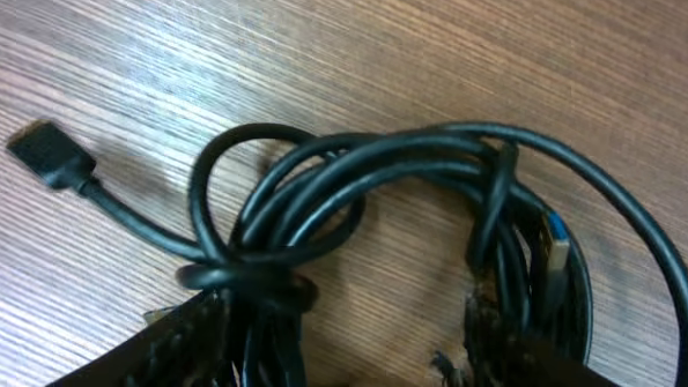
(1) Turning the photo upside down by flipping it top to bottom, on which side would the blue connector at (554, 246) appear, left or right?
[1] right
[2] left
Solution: [1]
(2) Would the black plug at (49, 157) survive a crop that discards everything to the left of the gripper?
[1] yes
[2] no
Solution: [2]
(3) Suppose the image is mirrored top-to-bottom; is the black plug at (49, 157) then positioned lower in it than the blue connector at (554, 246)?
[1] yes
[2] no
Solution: [1]
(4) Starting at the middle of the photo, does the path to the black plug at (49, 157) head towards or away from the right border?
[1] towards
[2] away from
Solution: [2]
